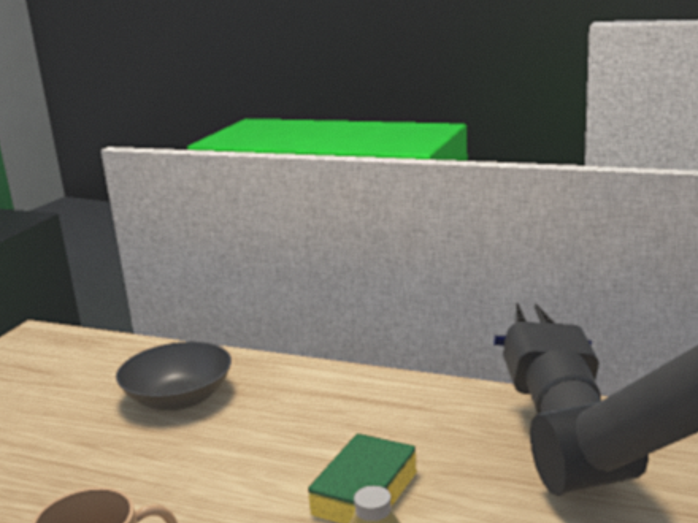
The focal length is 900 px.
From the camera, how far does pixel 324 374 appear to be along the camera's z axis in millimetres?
1186

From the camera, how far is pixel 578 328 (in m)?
1.031

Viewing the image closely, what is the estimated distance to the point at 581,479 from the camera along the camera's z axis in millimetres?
843

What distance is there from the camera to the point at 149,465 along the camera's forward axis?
1.016 metres

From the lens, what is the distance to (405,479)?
935 millimetres

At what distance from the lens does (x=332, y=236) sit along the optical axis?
4.783ft

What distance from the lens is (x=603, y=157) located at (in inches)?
81.64

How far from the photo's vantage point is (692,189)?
3.982ft

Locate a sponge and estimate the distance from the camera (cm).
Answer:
[359, 473], 91.3 cm

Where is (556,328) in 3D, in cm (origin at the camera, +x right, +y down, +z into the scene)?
(23.6, 7.7, 102.6)

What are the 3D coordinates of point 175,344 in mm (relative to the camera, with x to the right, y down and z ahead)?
(-232, 112, 1207)
